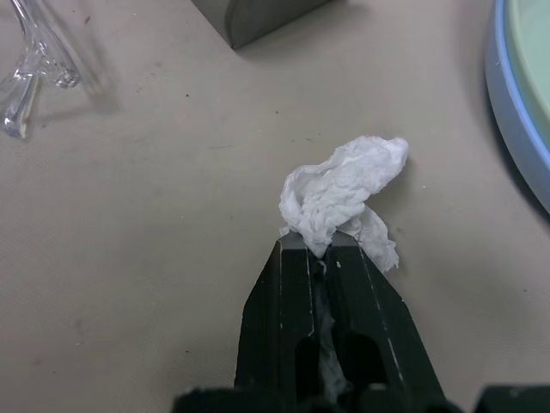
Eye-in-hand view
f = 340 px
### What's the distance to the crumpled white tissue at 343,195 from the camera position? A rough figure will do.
Depth: 4 in.

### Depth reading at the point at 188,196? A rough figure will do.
The point at 188,196 sits about 4 in away.

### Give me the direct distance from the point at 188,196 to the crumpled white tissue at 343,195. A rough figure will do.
approx 2 in

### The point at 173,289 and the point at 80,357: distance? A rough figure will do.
That's roughly 1 in.

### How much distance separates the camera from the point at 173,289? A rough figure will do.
Somewhere near 4 in.

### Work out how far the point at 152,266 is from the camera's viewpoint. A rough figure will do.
The camera is 4 in from the point at 152,266.

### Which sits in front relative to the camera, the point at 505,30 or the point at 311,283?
That's the point at 311,283.

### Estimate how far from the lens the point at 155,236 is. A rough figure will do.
Roughly 4 in.

